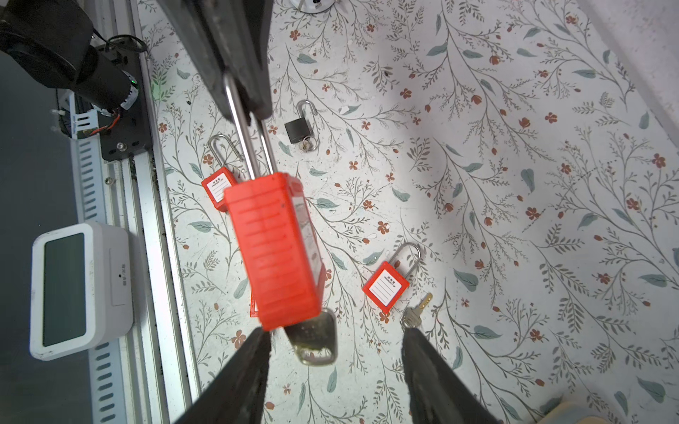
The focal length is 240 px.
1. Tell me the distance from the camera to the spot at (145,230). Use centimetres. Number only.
33.3
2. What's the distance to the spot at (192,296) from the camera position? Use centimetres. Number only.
31.3
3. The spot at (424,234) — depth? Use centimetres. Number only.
31.9
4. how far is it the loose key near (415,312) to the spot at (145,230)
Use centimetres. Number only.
38.0
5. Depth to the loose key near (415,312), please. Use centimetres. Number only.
29.7
